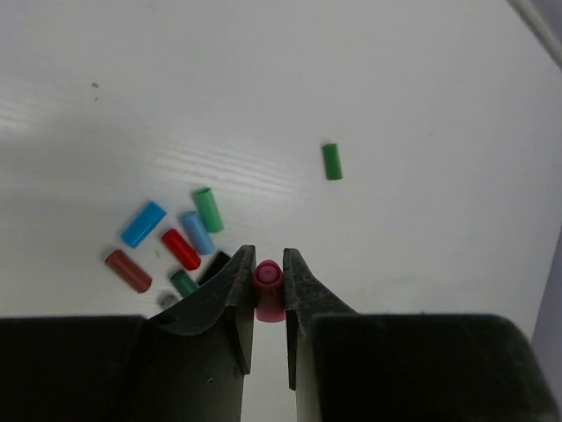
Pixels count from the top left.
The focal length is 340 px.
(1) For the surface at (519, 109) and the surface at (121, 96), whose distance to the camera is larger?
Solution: The surface at (519, 109)
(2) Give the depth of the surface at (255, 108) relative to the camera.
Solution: About 250 millimeters
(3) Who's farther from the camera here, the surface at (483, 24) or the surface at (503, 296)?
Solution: The surface at (503, 296)
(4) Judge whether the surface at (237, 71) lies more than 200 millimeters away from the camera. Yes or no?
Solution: Yes
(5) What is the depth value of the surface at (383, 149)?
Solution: About 331 millimeters
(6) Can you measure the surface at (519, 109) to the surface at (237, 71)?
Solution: About 430 millimeters
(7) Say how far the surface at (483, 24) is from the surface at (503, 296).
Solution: About 393 millimeters
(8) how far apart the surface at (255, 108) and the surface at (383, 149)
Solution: About 143 millimeters
